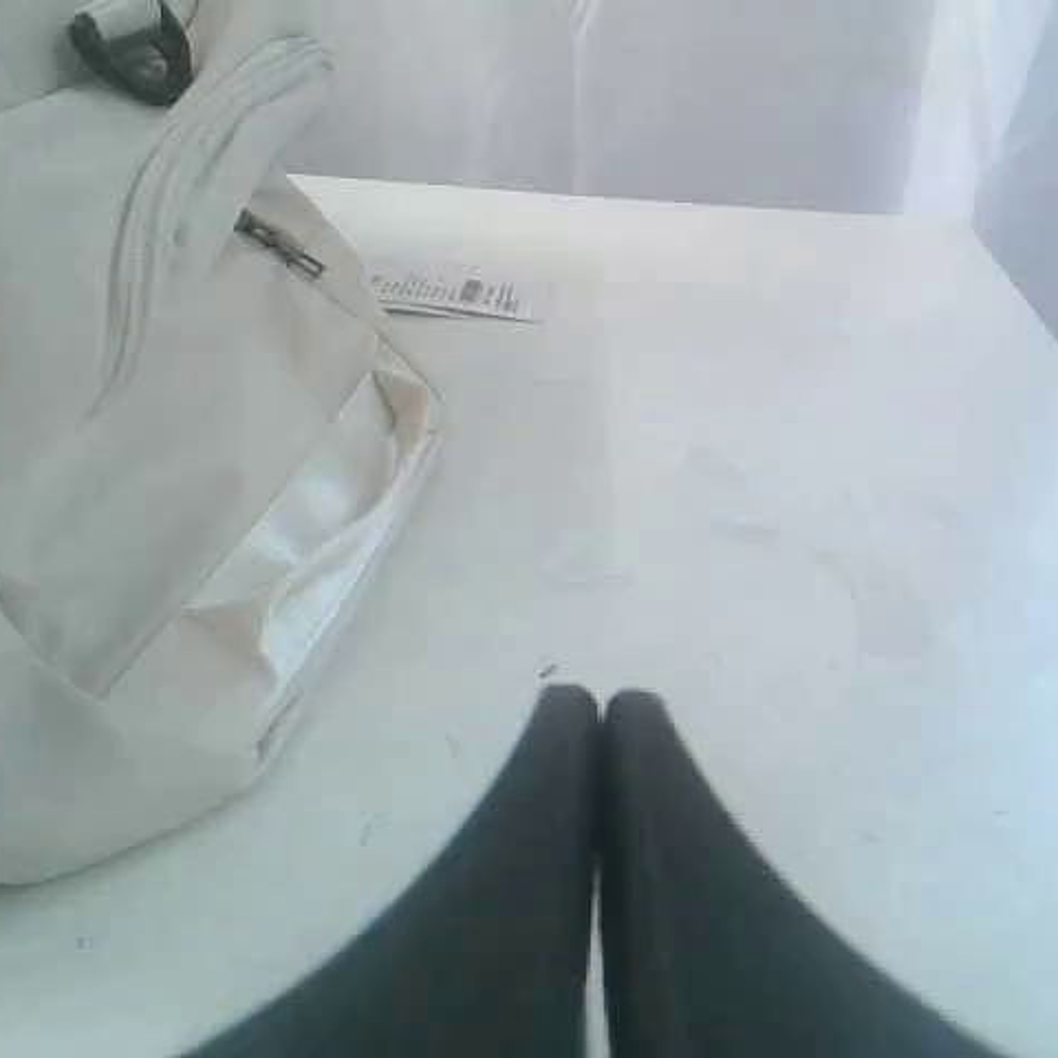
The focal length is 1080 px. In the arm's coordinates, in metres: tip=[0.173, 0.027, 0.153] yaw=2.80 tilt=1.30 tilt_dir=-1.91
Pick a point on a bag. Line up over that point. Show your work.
Bag: pixel (146, 600)
Going straight down, the gripper lands: below the picture
Offset right in the picture ≈ -0.128 m
Offset up in the picture ≈ 0.159 m
Picture right, in the arm's axes = (cos(yaw), sin(yaw)) = (cos(2.80), sin(2.80)) = (-0.942, 0.335)
Picture up, in the arm's axes = (-sin(yaw), cos(yaw)) = (-0.335, -0.942)
Move = offset right × picture right + offset up × picture up = -0.128 × (-0.942, 0.335) + 0.159 × (-0.335, -0.942) = (0.067, -0.193) m
Target = tip + move = (0.173, 0.027) + (0.067, -0.193) = (0.240, -0.166) m
Distance to move = √(0.067² + (-0.193)²) = 0.204 m
Lined up before moving (within 0.02 m)? 0.204 ≥ 0.02, so no
